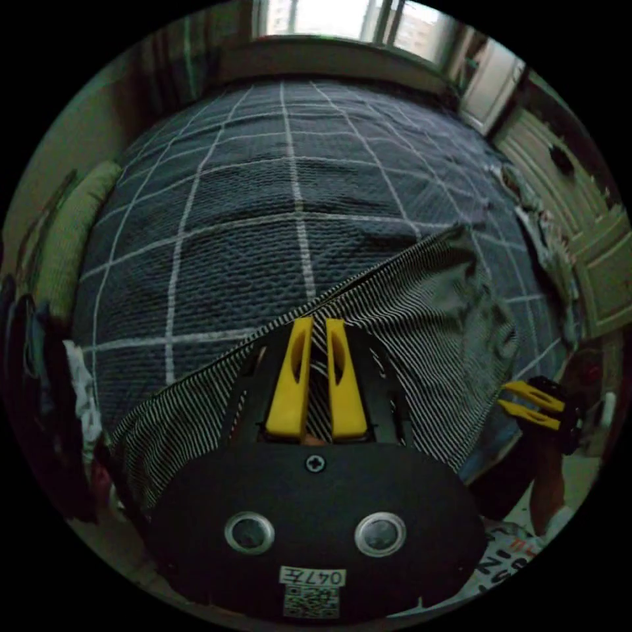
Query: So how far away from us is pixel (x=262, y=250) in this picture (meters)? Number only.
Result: 0.287
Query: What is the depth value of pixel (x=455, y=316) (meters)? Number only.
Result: 0.296
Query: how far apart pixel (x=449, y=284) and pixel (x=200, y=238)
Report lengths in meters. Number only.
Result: 0.490
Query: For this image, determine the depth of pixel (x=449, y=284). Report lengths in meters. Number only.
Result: 0.317
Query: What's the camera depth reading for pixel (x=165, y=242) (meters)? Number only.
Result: 0.277
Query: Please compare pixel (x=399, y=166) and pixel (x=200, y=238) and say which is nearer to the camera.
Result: pixel (x=200, y=238)
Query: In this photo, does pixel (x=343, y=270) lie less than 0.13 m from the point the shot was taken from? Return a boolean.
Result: false
